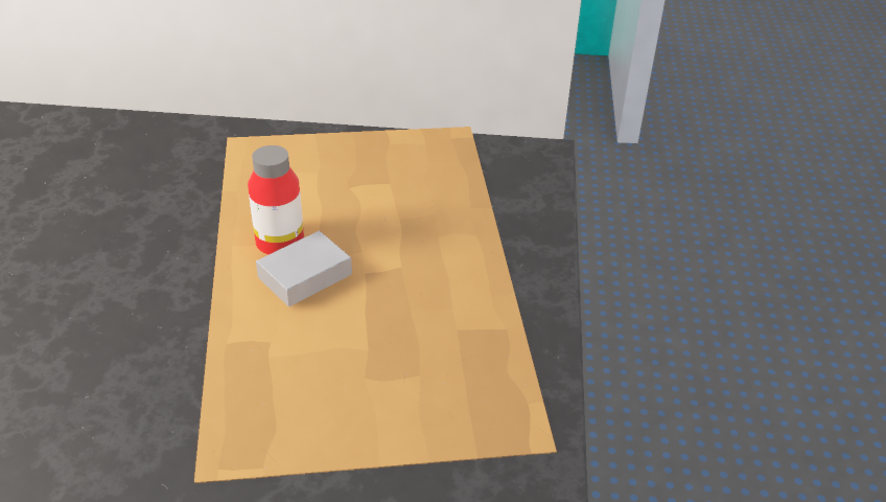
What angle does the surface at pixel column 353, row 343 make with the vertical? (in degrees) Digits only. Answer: 90
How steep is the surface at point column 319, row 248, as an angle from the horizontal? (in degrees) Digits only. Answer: 0
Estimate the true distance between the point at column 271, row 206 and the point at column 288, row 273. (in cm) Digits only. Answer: 6
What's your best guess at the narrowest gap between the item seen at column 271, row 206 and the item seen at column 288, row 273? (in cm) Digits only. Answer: 1
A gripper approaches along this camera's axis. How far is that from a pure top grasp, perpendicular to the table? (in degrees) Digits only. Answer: 50
